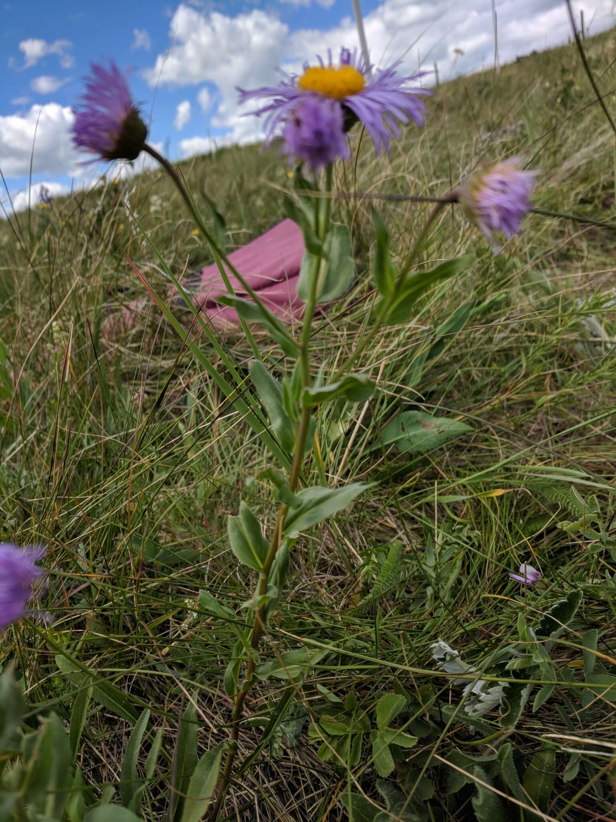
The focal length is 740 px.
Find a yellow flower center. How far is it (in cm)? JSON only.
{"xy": [333, 80], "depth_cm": 17.9}
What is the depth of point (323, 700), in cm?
24.3
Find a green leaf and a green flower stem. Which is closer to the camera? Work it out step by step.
Green leaf: at (185, 751), depth ≈ 20.9 cm
Green flower stem: at (399, 282), depth ≈ 17.8 cm
Depths: 17.8 < 20.9
Closer to the camera: green flower stem
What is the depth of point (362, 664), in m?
0.245
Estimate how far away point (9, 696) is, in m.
0.145
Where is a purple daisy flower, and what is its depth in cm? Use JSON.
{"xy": [347, 96], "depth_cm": 18.1}
